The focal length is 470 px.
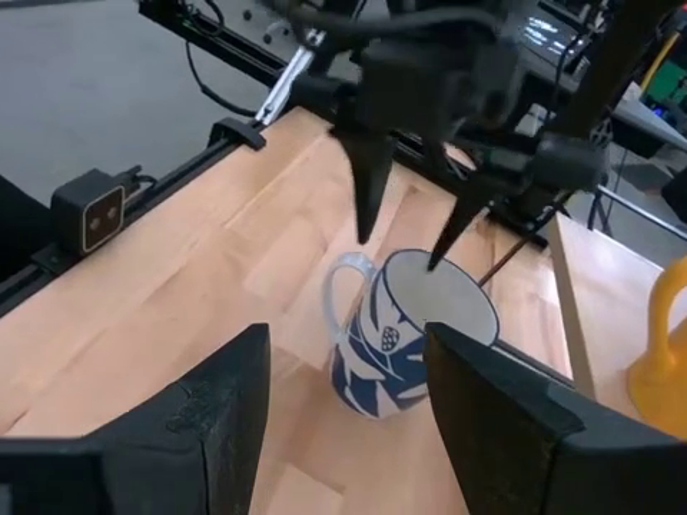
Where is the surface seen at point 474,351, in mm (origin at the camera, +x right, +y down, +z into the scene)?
(25, 18, 92)

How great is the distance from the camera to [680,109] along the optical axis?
5046 millimetres

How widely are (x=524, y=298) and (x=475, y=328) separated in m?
0.292

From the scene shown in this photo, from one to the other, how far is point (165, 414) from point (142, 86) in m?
2.326

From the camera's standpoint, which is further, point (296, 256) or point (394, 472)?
point (296, 256)

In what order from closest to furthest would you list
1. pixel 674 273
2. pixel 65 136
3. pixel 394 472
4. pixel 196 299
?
pixel 674 273 → pixel 394 472 → pixel 196 299 → pixel 65 136

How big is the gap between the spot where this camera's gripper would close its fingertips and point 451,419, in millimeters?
28

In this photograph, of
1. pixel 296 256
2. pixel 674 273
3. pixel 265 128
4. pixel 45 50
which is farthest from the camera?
pixel 45 50

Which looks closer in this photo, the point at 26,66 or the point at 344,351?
the point at 344,351

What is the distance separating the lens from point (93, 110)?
1782mm

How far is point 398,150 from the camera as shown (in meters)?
0.681

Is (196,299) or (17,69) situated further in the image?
(17,69)

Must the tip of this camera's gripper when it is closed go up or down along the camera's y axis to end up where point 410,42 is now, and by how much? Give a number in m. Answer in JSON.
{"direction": "up", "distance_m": 0.117}

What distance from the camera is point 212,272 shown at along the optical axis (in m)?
0.380

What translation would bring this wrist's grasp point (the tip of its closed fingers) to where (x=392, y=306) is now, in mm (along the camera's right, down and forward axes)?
(27, 11, 179)

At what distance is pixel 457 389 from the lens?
9.0cm

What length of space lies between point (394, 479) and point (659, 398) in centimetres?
17.0

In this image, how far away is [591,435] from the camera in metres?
0.061

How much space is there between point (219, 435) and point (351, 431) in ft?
0.955

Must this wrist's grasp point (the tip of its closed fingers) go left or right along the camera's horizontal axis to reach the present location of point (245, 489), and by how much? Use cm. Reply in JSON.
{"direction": "left", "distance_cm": 1.9}

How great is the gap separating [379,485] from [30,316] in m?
0.255

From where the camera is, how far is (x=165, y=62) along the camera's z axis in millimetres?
2312

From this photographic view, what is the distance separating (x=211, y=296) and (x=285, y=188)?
0.625 ft

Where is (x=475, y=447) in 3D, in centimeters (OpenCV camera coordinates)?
(2.3, 3.3, 8.3)

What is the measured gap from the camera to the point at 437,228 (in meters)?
0.599

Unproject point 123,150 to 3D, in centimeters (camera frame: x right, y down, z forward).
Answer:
(-81.8, -39.7, 168.4)

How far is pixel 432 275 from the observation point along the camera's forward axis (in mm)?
315
